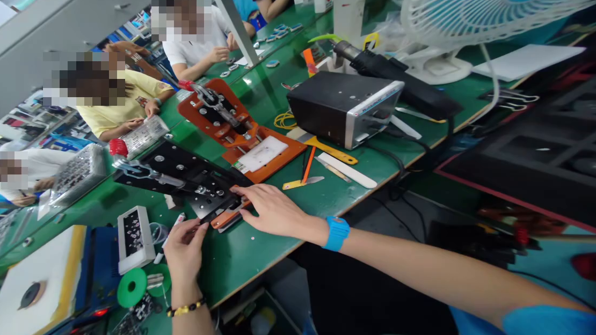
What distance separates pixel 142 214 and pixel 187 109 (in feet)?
1.413

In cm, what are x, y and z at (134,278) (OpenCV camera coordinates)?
(-30.8, 29.0, 25.4)

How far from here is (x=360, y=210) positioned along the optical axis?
3.453ft

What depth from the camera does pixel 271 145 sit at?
16.08 inches

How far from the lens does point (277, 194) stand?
33.1 centimetres

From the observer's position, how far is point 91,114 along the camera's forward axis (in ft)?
1.910

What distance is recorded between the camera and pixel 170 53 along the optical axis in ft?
2.325

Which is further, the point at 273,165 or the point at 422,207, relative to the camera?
the point at 422,207

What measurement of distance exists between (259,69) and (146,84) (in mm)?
615

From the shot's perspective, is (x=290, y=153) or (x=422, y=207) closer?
(x=290, y=153)

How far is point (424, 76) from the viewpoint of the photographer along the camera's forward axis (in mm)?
450

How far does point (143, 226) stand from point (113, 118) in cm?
84.6

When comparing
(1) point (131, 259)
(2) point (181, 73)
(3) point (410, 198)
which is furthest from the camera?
(3) point (410, 198)

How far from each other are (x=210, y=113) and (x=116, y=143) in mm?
162

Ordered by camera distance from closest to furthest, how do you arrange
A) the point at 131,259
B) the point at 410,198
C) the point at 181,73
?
the point at 131,259 < the point at 181,73 < the point at 410,198

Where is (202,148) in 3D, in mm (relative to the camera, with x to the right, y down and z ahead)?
(-448, -119, 709)

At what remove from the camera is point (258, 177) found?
382 millimetres

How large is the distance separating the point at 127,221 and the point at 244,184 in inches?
16.34

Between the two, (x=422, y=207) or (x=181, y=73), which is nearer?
(x=181, y=73)

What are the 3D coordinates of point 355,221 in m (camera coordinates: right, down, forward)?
(0.294, 0.386, 1.070)

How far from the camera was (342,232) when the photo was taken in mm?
284

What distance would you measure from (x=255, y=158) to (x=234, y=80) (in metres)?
0.602

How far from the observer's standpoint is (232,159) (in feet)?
1.391
